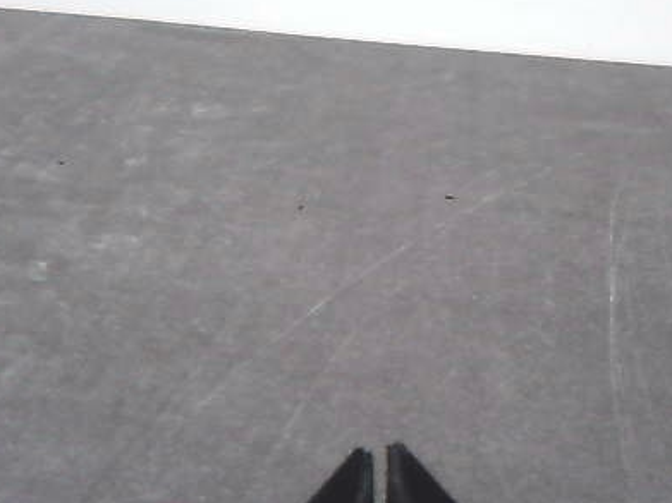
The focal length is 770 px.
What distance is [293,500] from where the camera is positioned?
257mm

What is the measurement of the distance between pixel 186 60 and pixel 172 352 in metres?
0.36

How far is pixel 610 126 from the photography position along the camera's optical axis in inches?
21.94

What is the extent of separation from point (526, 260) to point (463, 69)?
11.65 inches

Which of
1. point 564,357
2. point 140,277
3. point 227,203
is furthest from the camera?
point 227,203

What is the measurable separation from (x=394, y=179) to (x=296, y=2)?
11.33 inches

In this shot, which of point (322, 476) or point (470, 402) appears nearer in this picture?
point (322, 476)

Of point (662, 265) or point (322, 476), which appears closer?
point (322, 476)

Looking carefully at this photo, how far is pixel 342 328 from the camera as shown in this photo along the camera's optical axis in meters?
0.34

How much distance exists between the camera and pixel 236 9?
69.6 centimetres

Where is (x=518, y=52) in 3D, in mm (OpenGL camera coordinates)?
(161, 176, -688)

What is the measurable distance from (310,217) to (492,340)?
0.13m

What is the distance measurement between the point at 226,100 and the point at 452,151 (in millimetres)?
168

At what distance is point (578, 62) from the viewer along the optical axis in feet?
2.22

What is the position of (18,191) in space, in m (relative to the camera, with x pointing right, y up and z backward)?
(-0.169, 0.032, -0.429)

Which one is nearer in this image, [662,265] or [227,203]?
[662,265]

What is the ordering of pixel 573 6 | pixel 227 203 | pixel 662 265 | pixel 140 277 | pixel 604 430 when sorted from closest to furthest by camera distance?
pixel 604 430
pixel 140 277
pixel 662 265
pixel 227 203
pixel 573 6

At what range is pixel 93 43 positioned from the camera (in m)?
0.65

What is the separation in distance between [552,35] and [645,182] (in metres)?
0.24

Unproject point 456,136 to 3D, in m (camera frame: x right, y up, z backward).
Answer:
(0.082, 0.078, -0.527)

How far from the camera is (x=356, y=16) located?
2.255ft

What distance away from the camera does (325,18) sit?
69.1 cm

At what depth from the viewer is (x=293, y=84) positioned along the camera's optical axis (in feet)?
1.95
